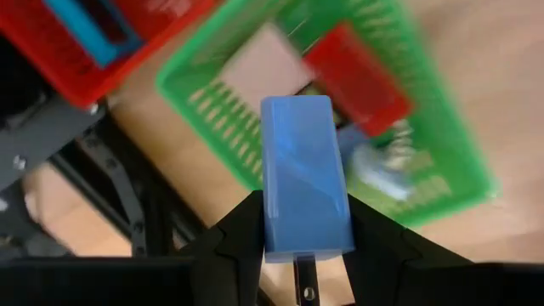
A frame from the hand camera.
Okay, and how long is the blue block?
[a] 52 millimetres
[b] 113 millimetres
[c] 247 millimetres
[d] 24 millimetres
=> a
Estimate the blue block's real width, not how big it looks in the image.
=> 25 millimetres
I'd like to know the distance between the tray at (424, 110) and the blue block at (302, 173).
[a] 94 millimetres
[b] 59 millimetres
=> a
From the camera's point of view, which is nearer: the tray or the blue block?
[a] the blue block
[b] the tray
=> a
